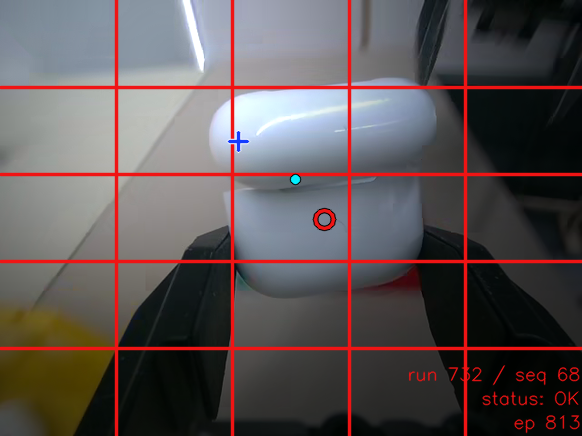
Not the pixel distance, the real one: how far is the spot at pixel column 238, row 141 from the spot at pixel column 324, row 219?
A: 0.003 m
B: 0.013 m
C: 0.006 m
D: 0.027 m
D
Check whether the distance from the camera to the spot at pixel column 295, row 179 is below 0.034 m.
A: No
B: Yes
A
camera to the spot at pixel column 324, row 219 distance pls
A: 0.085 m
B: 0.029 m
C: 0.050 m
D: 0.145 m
A
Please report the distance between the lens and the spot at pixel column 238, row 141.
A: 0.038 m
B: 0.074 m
B
